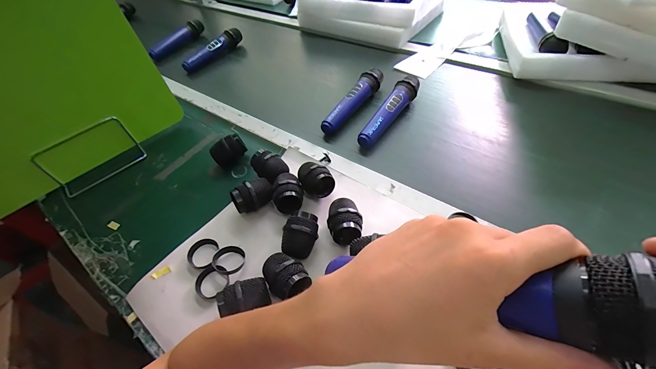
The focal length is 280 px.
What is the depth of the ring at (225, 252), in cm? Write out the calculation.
Endpoints: (211, 262), (244, 262)
Physical size ~ 4.8 cm
Size in the image = 244 - 211 = 33 px
Depth = focal length * physical size / size in the image = 280 * 4.8 / 33 = 40.7 cm
